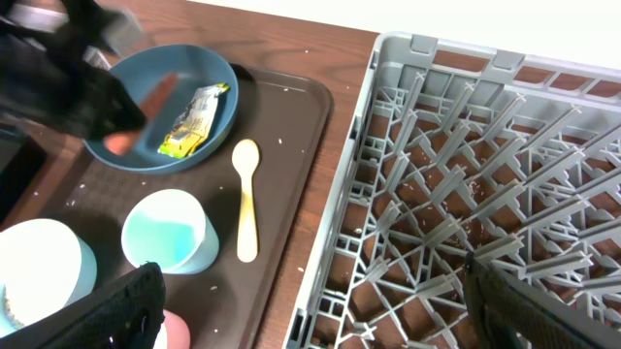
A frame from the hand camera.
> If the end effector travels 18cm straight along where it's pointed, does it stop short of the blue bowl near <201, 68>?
yes
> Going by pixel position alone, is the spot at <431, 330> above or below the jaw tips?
below
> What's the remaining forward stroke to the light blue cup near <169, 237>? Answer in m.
0.195m
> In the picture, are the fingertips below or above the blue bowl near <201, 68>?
below
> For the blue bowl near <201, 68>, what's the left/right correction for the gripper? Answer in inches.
6.1in to the left
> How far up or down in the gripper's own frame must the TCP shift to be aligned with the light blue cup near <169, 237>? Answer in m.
0.125m down
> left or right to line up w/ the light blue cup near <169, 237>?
left
